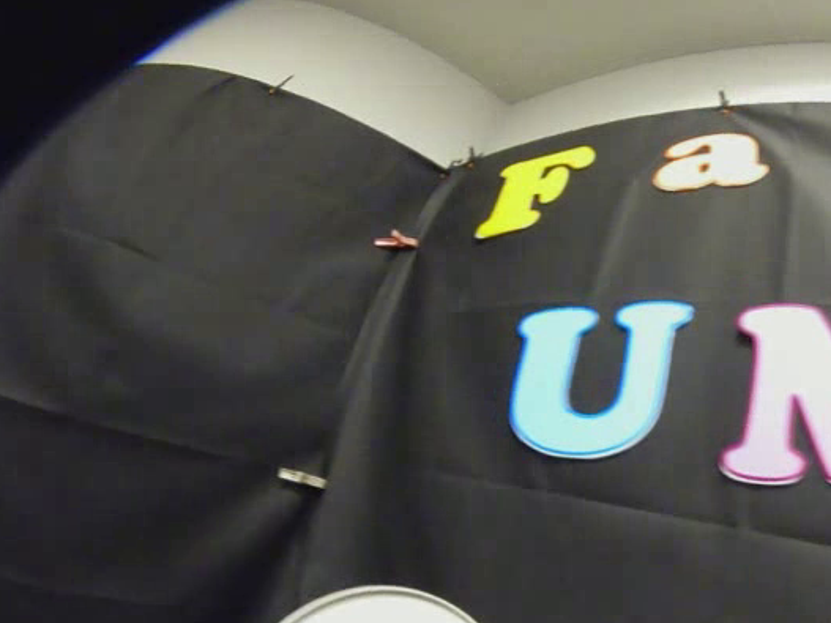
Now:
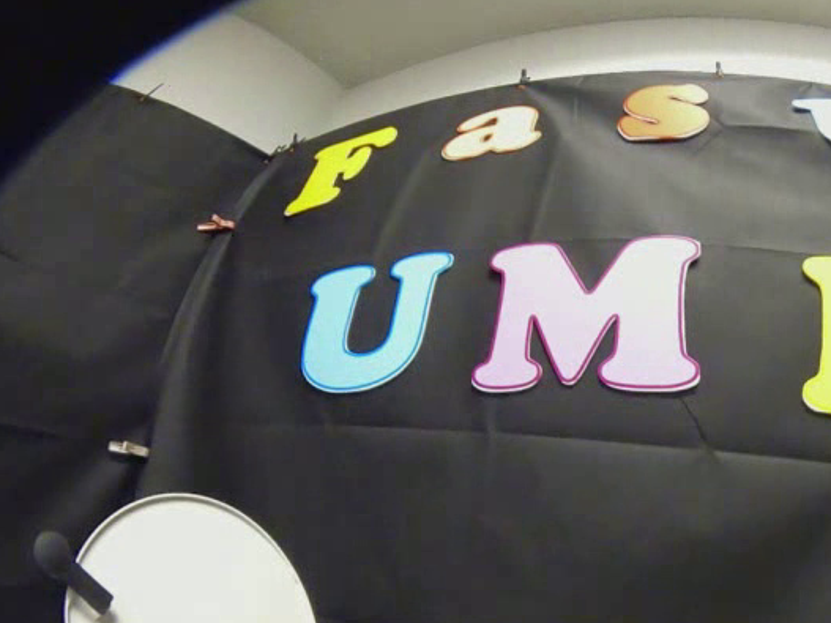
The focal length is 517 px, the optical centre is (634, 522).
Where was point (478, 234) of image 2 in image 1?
[716, 284]
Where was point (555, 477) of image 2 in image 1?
[818, 586]
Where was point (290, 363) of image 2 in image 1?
[499, 413]
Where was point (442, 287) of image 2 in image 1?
[680, 346]
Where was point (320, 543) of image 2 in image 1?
[527, 619]
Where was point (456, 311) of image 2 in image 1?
[699, 377]
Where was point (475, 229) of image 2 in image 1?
[711, 278]
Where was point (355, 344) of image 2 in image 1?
[578, 402]
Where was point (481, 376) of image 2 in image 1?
[734, 461]
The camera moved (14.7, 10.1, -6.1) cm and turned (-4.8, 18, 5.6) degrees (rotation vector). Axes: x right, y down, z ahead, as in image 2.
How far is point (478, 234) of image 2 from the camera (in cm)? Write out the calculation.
Match in image 1: (716, 284)
Lens distortion: too large to triangulate
Depth ≈ 78.4 cm
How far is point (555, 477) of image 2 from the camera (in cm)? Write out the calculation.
Match in image 1: (818, 586)
Lens distortion: too large to triangulate
Depth ≈ 73.2 cm
